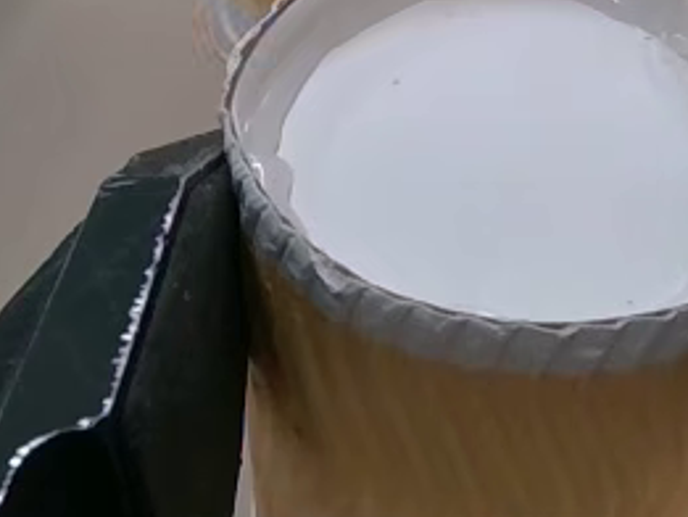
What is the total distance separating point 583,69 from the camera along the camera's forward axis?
0.335 feet

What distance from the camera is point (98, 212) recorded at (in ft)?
0.267

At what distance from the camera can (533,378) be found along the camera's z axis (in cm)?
7.8

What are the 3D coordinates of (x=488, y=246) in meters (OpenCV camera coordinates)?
(0.012, -0.001, 0.083)

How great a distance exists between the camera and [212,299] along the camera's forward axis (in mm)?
84

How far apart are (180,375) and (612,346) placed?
3.1cm

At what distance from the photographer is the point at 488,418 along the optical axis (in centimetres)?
8.2

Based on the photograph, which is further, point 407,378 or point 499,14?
point 499,14

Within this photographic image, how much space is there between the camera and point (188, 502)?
75 millimetres

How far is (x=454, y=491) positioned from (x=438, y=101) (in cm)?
3.6

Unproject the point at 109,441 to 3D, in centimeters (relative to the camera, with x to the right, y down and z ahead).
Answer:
(-1.3, 1.0, 6.4)

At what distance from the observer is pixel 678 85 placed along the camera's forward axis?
9.9cm

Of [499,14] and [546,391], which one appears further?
[499,14]

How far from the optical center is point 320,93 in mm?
99

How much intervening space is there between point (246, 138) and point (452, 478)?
34 mm

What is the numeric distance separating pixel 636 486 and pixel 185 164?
0.047m

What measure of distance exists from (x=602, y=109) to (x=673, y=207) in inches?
0.63

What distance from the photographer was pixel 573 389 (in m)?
0.078

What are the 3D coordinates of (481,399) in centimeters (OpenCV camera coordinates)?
(1.0, 1.1, 8.1)
